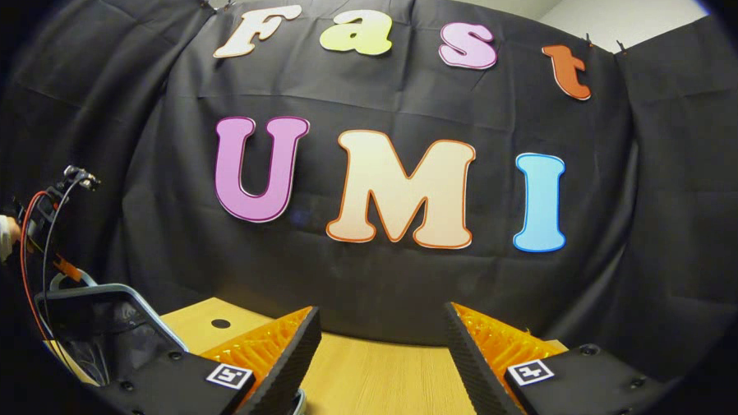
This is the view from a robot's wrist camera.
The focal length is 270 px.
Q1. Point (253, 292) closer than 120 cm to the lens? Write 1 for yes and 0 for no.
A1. 1

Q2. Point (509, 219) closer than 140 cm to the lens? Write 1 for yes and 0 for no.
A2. 1

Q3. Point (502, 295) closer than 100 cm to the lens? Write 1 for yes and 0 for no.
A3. 1

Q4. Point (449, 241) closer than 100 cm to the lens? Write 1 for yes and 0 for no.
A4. 1

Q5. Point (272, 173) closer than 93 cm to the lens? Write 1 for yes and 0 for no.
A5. 1

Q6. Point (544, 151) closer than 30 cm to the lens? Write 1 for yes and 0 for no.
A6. 0

